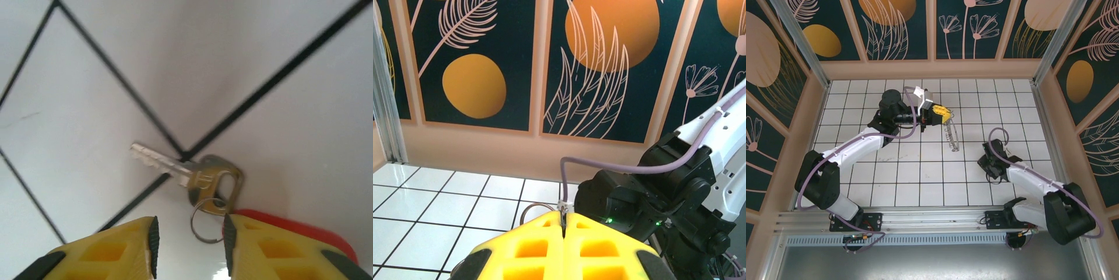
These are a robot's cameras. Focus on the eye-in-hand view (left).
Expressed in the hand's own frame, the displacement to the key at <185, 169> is 3 millimeters left, 17 millimeters up and 17 millimeters forward.
